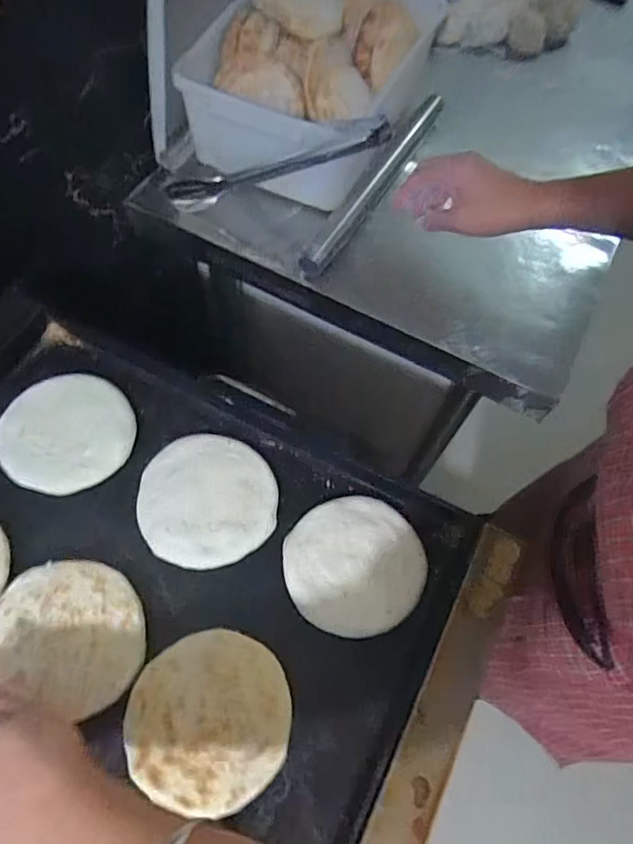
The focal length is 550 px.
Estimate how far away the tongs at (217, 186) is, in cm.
66.7
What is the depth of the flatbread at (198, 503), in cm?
52.2
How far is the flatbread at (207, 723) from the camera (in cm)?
43.7
